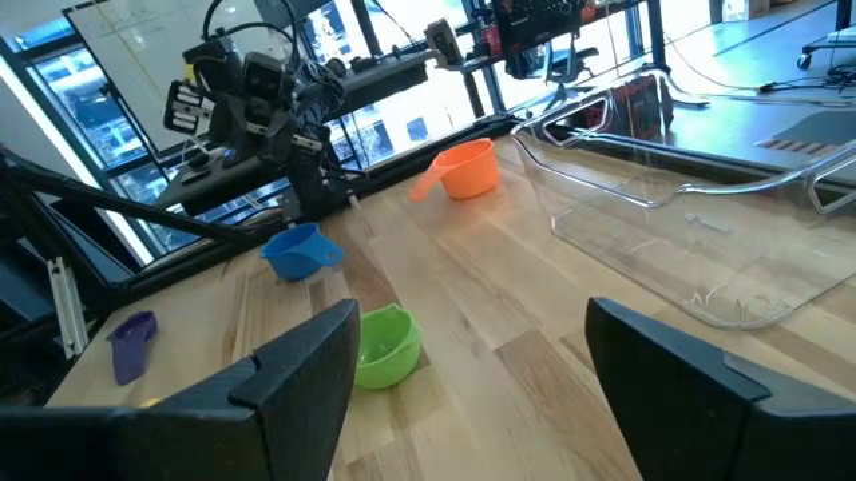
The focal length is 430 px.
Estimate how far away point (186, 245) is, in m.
0.782
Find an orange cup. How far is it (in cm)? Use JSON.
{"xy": [464, 167], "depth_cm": 56.2}
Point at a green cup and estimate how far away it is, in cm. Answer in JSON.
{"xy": [391, 333], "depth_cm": 36.0}
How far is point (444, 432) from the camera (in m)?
0.280
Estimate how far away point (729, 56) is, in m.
3.421
